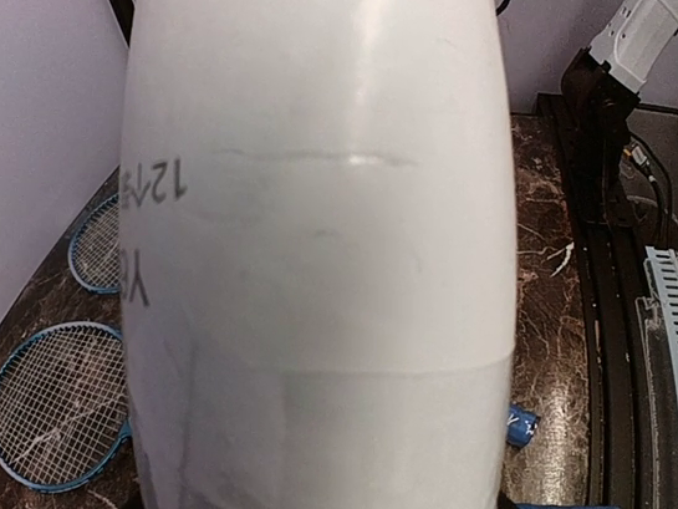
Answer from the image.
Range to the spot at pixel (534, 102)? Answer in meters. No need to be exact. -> 0.65m.
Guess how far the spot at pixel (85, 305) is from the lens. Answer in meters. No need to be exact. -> 0.46m.
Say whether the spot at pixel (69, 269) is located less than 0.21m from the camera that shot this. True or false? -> False.
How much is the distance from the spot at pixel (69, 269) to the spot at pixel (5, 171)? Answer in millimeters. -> 187mm.
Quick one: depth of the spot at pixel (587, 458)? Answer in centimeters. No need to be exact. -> 27cm.
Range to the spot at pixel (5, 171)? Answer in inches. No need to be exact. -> 19in.
